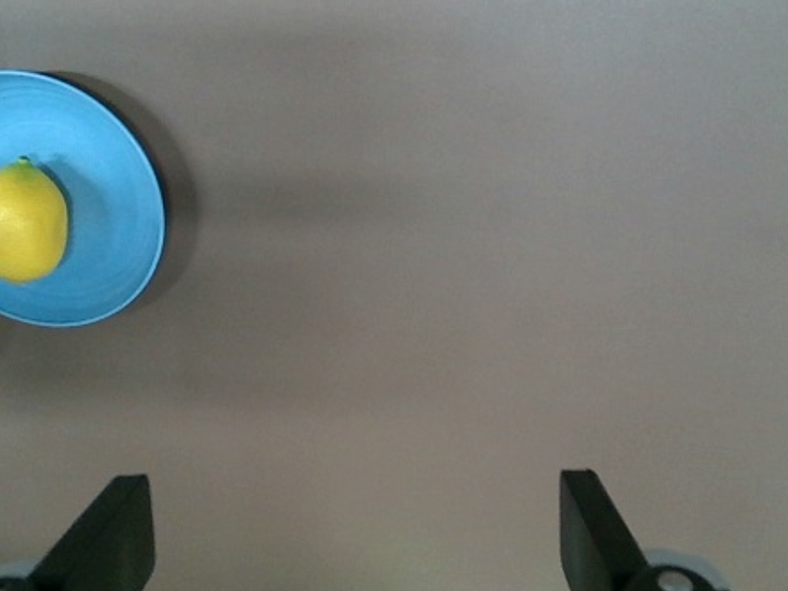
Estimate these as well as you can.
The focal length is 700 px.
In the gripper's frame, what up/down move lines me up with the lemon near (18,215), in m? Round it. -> Up by 0.03 m
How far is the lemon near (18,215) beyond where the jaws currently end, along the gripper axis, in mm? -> 321 mm
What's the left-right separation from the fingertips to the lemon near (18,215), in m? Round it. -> Left by 0.25 m
